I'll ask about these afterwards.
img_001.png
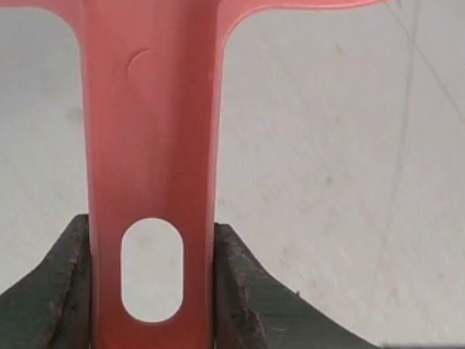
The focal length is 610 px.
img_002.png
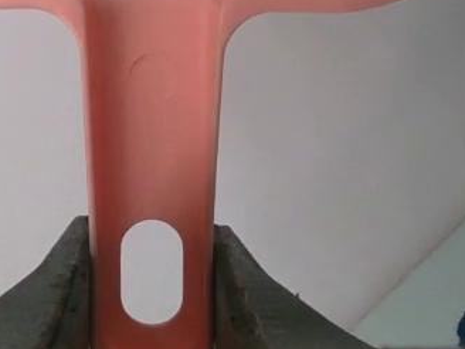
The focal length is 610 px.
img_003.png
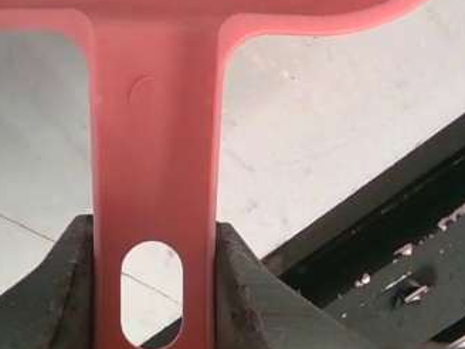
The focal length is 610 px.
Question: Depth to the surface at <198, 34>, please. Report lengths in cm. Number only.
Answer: 11

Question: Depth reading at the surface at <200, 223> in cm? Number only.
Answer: 12

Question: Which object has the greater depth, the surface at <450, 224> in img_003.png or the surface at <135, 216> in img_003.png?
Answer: surface at <450, 224> in img_003.png

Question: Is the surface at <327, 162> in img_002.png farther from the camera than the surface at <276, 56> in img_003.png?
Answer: Yes

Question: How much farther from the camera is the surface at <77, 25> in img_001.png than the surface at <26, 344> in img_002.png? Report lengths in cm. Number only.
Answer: 4

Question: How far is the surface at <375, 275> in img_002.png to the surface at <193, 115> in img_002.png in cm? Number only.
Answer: 48

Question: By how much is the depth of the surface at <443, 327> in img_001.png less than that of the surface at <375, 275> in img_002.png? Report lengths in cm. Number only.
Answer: 23

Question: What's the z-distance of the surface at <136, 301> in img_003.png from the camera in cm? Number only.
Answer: 21

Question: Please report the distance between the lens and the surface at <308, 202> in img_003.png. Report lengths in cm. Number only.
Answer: 20

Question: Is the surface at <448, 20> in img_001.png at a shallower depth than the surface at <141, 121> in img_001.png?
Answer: No

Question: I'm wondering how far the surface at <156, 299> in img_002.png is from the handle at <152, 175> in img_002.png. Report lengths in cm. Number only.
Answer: 46

